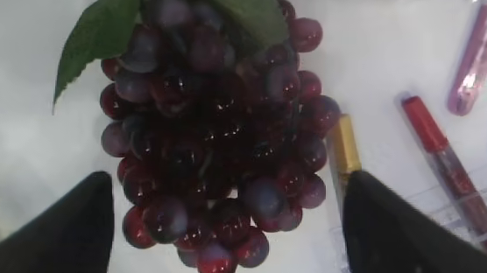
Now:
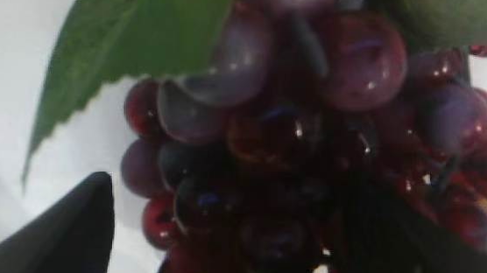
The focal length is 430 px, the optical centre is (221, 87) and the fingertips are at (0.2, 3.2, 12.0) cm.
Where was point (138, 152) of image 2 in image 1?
[112, 127]
